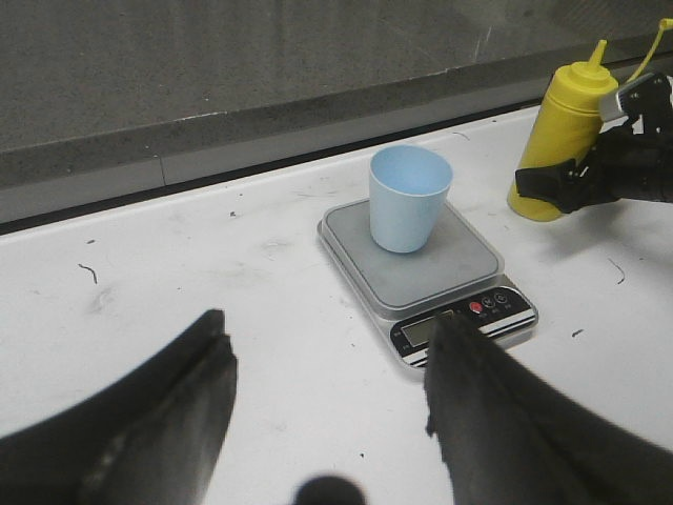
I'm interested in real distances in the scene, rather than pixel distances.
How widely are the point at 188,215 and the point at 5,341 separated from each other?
8.24 inches

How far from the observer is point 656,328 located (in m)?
0.496

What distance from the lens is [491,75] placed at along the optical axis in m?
0.710

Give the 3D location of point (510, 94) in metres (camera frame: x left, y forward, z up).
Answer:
(-0.259, 0.774, 0.201)

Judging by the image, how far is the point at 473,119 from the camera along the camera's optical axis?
770mm

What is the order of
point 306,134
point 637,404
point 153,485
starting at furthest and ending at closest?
point 306,134 → point 637,404 → point 153,485

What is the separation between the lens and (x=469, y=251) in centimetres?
50.6

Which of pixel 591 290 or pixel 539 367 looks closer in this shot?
pixel 539 367

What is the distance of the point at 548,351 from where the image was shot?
0.468 meters

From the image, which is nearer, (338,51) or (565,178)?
(565,178)

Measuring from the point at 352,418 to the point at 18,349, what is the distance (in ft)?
0.940

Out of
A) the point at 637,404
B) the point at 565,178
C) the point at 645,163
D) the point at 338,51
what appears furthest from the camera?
the point at 338,51

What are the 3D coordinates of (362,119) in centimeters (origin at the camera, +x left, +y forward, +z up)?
(-3.2, 67.0, 14.2)

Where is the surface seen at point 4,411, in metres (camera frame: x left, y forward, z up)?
(0.255, 0.397, -0.140)

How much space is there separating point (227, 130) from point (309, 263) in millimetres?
179

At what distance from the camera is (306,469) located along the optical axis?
0.379 meters

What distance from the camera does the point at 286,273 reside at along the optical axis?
52.2 cm

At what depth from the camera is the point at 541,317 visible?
498mm

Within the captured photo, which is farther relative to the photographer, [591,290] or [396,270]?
[591,290]

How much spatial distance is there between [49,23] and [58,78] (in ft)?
0.200

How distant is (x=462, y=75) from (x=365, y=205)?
26.4 centimetres

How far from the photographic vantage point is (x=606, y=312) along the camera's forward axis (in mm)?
507

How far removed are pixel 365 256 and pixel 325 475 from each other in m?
0.194
